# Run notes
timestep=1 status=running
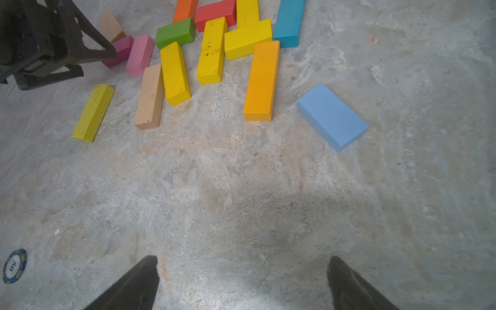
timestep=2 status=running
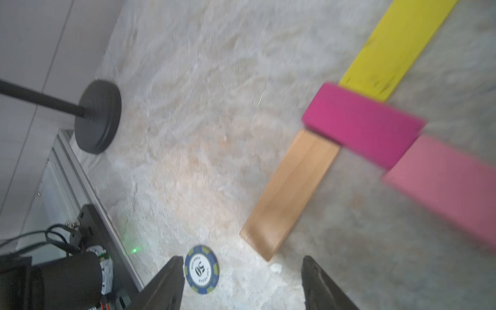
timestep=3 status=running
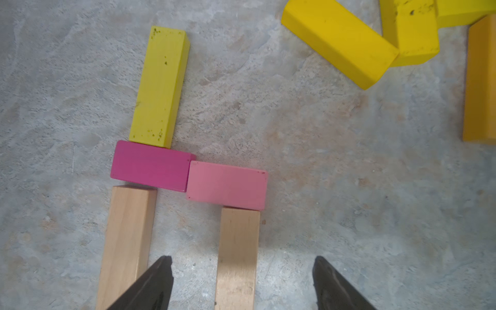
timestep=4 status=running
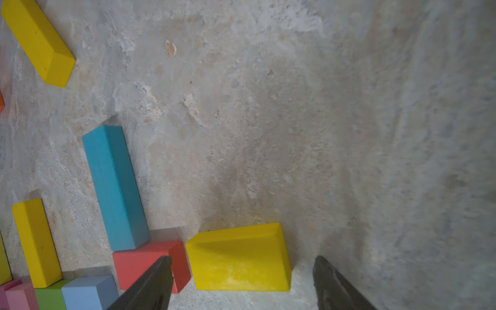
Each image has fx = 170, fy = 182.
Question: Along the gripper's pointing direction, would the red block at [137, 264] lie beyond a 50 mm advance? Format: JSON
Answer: {"estimate": false}

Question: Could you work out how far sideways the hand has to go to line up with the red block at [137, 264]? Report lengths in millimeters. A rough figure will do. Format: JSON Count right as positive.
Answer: {"right_mm": -78}

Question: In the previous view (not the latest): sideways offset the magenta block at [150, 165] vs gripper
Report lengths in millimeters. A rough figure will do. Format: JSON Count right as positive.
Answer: {"right_mm": -72}

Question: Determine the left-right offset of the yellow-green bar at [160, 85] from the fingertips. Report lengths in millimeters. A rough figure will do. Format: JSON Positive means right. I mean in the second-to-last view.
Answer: {"right_mm": -66}

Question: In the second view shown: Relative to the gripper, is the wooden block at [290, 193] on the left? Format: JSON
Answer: {"estimate": false}

